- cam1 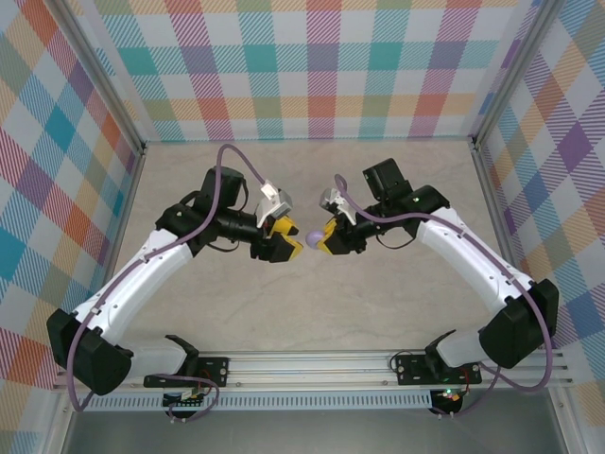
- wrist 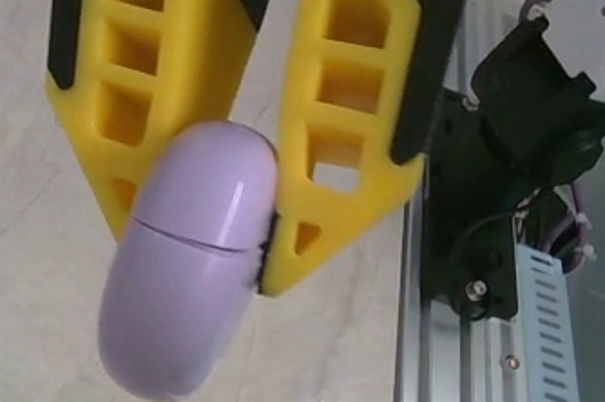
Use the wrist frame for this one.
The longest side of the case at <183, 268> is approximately 4.6 centimeters.
